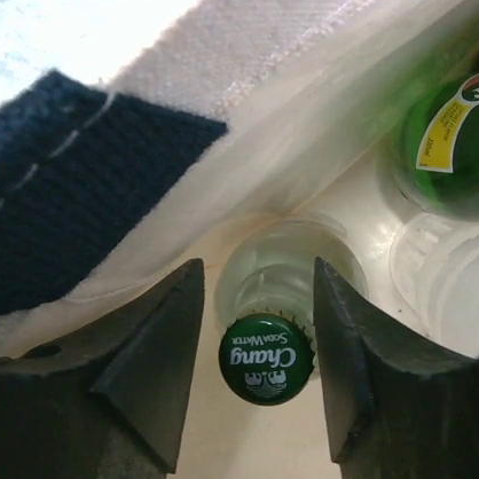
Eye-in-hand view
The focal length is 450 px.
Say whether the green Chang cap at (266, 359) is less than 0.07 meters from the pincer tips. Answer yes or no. yes
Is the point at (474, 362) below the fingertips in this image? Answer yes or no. yes
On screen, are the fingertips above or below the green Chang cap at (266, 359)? above
